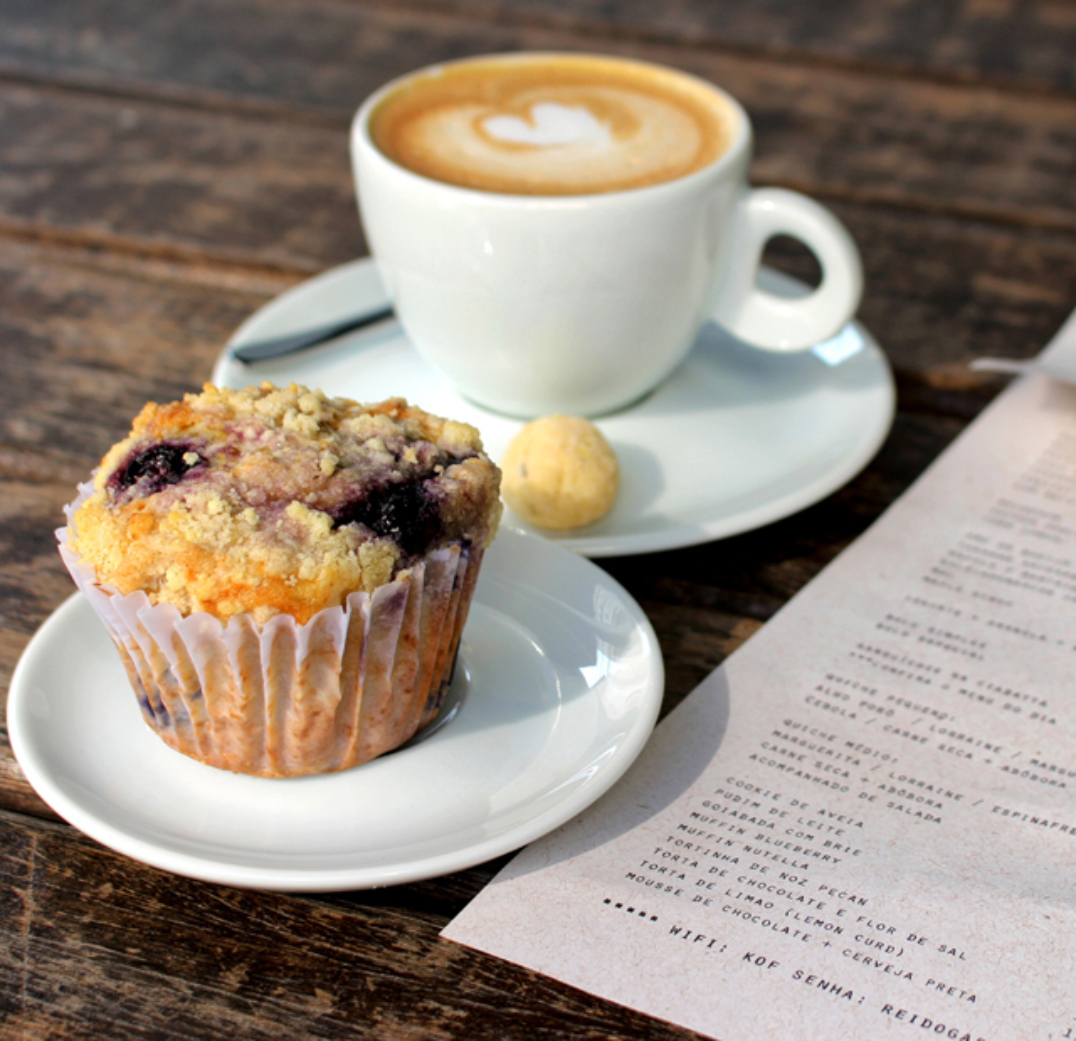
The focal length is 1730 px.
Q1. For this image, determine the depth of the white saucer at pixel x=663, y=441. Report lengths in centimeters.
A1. 41.9 cm

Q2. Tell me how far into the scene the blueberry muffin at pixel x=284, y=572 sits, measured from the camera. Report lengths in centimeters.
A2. 31.1 cm

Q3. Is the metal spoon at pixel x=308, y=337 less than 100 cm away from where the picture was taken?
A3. yes

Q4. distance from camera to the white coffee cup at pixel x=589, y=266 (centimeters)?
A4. 39.4 cm

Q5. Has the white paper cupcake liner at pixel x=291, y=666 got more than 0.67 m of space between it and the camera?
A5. no

